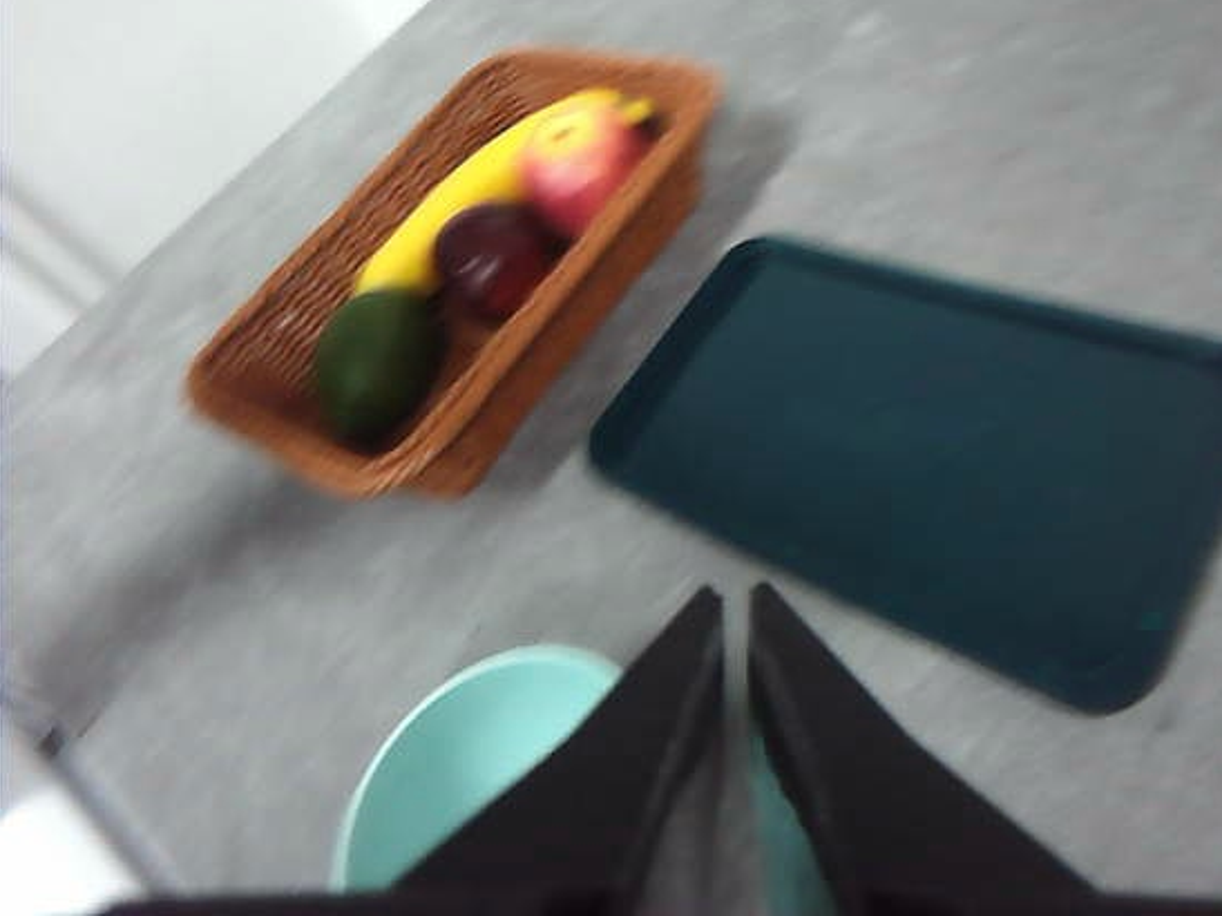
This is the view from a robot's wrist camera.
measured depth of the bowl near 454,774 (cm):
37.6
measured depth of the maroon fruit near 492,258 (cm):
51.4
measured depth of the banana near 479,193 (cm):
56.2
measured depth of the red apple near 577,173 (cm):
51.8
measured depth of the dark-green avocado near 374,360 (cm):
50.9
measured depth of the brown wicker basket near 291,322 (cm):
56.9
